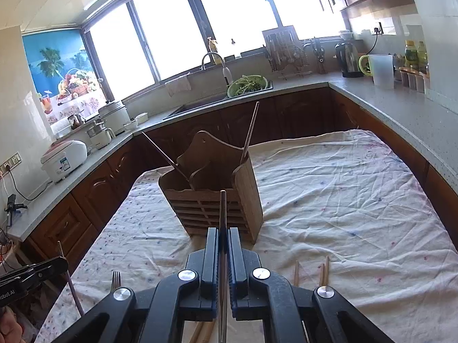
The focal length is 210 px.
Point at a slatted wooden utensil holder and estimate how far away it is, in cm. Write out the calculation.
Position in the image: (211, 162)
Opposite edges: (159, 177), (257, 190)
Size in pixels = √((257 - 159)² + (190 - 177)²) = 99 px
Actual size ≈ 17.0 cm
Depth = focal length × actual size / size in pixels = 210 × 17.0 / 99 = 36.1 cm
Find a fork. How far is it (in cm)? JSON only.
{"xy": [116, 280], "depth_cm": 34.8}
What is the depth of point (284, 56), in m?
1.315
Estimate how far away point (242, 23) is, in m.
1.518
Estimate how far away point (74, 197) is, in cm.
98.1
